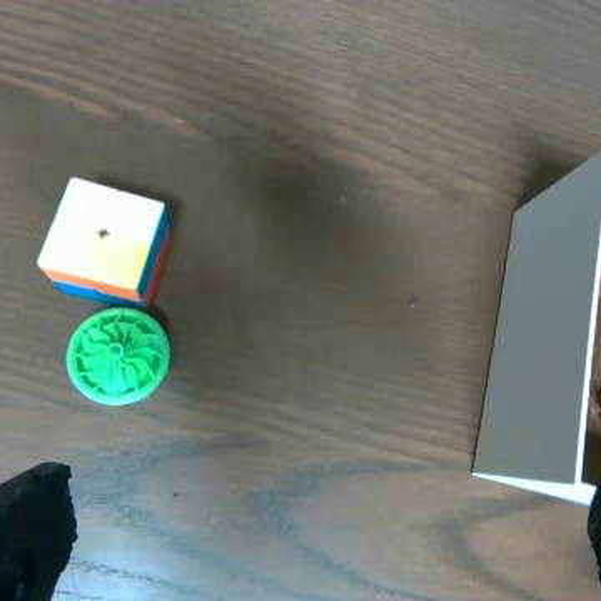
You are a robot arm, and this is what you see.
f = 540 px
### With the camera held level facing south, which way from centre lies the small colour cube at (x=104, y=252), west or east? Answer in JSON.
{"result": "east"}

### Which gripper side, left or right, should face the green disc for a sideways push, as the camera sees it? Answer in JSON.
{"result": "left"}

